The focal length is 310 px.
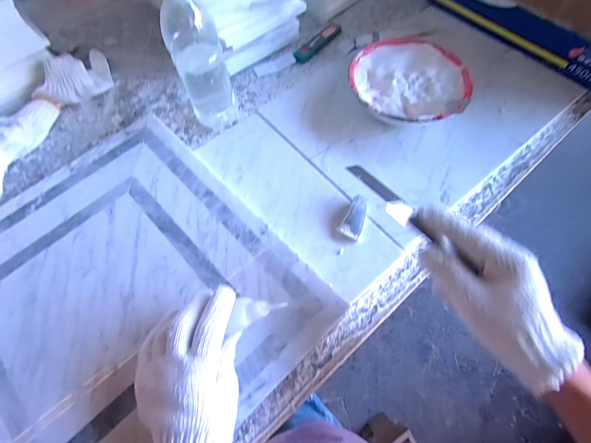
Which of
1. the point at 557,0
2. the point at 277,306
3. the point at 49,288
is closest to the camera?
the point at 277,306

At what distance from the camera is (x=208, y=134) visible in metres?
0.483

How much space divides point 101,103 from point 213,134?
0.667 feet

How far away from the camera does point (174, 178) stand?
419mm

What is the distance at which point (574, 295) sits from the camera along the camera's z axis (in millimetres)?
1162

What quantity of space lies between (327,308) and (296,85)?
37.0 cm

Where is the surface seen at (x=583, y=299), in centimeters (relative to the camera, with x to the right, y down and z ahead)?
(104.1, 28.1, 113.7)

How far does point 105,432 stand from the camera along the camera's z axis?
0.296m

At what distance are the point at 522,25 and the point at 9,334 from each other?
32.36 inches

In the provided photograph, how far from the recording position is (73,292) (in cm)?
35.5

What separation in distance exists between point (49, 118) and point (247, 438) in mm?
525

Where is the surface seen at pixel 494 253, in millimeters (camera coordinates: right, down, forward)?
(156, 25, 247)

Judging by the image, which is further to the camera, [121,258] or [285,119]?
[285,119]

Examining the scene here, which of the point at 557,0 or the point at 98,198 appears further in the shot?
the point at 557,0

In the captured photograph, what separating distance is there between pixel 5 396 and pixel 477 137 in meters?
0.645

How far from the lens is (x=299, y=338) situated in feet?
1.088

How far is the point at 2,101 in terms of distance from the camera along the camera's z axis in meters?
0.492

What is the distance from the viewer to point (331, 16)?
0.588 m

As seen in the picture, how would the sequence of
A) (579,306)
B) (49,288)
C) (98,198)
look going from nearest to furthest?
(49,288) → (98,198) → (579,306)

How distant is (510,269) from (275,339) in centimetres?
22.3

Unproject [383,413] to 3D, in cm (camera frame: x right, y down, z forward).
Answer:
(26.9, 59.0, 96.3)

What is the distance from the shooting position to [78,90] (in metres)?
0.500

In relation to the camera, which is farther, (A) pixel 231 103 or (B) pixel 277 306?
(A) pixel 231 103
